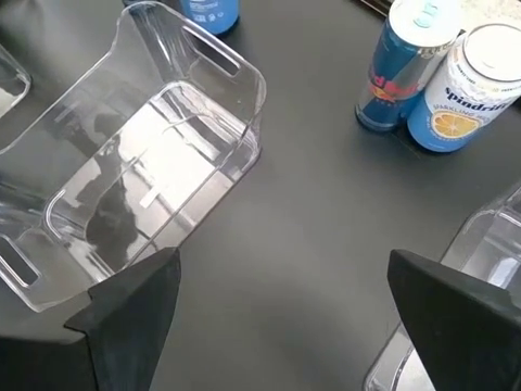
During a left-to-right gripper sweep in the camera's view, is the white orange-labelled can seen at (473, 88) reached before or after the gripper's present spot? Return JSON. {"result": "after"}
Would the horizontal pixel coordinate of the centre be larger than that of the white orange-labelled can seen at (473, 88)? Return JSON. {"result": "no"}
